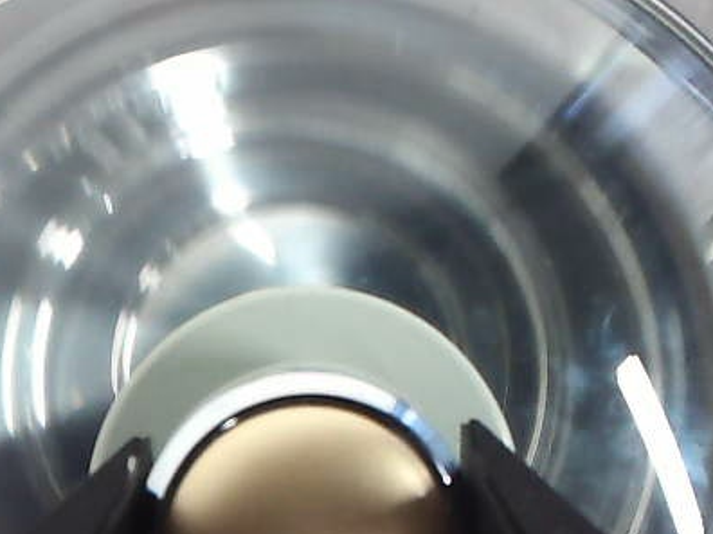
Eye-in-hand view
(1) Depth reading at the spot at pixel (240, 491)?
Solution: 8.0 centimeters
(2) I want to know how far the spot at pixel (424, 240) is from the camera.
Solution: 30.2 centimeters
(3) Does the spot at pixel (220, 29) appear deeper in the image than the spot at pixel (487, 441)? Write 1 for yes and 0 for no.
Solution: 1
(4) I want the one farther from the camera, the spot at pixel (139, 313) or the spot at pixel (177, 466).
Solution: the spot at pixel (139, 313)
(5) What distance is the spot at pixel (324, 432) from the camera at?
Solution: 8.3 centimeters
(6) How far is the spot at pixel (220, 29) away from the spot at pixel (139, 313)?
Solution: 13.4 centimeters
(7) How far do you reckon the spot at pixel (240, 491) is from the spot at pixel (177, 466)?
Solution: 0.8 centimeters
